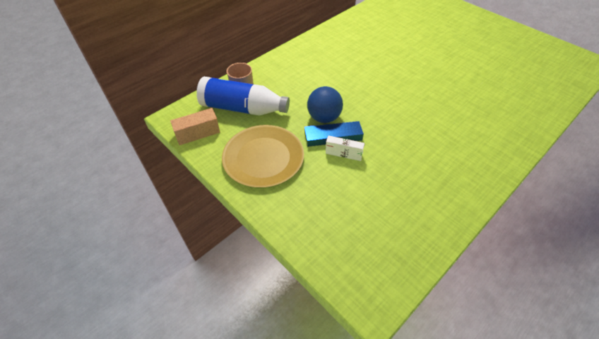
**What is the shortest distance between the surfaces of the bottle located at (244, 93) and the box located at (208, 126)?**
About 21mm.

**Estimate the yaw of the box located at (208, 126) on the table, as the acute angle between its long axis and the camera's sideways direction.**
About 25°.

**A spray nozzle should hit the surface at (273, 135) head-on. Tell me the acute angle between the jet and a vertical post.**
About 16°.

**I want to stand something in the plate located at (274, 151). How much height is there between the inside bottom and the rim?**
About 8mm.

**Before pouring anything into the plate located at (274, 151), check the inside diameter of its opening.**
About 135mm.

